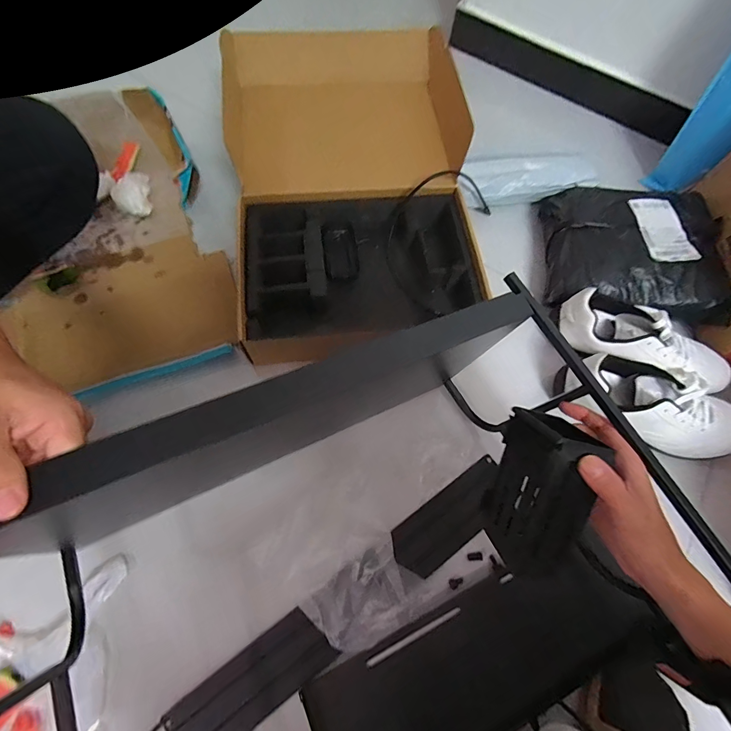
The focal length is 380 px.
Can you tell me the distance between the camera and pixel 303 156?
671 millimetres

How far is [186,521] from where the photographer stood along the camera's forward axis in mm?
494

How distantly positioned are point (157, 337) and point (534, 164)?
2.305 feet

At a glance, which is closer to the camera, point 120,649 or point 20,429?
point 20,429

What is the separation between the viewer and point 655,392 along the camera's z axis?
543 mm

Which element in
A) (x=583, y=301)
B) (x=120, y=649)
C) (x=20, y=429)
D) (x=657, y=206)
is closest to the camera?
(x=20, y=429)

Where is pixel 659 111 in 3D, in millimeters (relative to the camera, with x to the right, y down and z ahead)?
(600, -517, 777)

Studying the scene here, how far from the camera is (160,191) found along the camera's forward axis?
0.685 m

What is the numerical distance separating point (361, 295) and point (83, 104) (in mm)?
567

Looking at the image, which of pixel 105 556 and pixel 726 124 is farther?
pixel 726 124

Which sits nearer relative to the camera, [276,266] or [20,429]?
[20,429]

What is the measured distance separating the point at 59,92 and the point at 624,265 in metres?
0.950

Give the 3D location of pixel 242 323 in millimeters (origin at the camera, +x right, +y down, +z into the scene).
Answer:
(-168, -57, 520)

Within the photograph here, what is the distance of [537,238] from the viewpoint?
0.693 m

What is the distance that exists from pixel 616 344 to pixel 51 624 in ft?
2.634

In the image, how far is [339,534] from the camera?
0.440 metres

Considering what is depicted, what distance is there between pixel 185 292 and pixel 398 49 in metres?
0.591

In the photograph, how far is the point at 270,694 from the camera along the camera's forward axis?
43.3 centimetres

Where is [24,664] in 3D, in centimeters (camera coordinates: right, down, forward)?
(-38.3, 33.6, 42.8)

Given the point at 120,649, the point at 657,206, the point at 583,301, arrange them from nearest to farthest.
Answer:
the point at 120,649, the point at 583,301, the point at 657,206

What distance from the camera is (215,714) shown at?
1.393 feet

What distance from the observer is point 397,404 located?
1.781 ft

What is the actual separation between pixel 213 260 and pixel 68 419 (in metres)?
0.452
